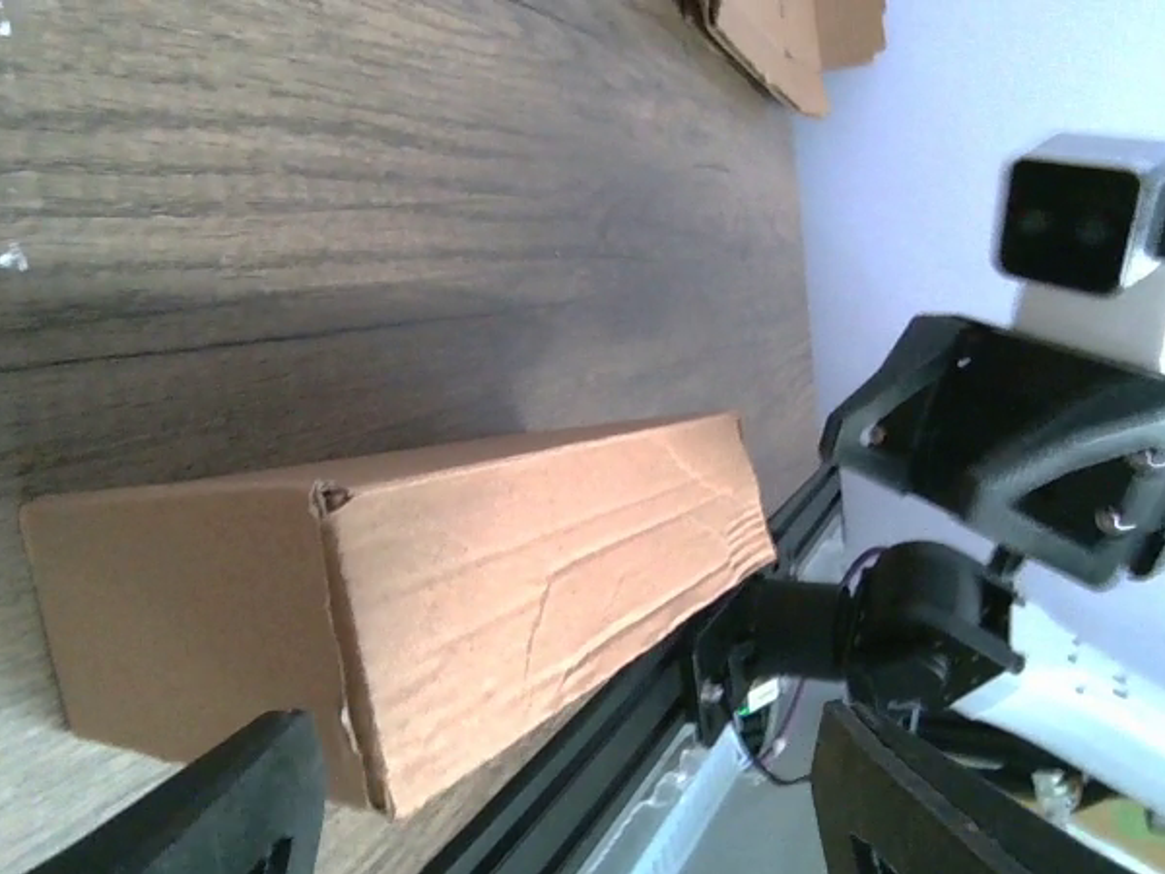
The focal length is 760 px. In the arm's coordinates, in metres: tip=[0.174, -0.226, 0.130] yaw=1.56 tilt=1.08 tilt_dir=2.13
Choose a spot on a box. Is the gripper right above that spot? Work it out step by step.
Box: at (432, 597)
Spot straight below the gripper: (370, 712)
Error right in the picture ≈ 0.013 m
Error up in the picture ≈ 0.016 m
Picture right, in the arm's axes = (cos(yaw), sin(yaw)) = (cos(1.56), sin(1.56)) = (0.011, 1.000)
Picture up, in the arm's axes = (-sin(yaw), cos(yaw)) = (-1.000, 0.011)
Move = error right * picture right + error up * picture up = 0.013 * (0.011, 1.000) + 0.016 * (-1.000, 0.011) = (-0.016, 0.013) m
Target = tip + move = (0.174, -0.226) + (-0.016, 0.013) = (0.158, -0.213) m
Distance to move = sqrt((-0.016)^2 + 0.013^2) = 0.021 m
Lined up (within 0.02 m)? 0.021 >= 0.02, so no
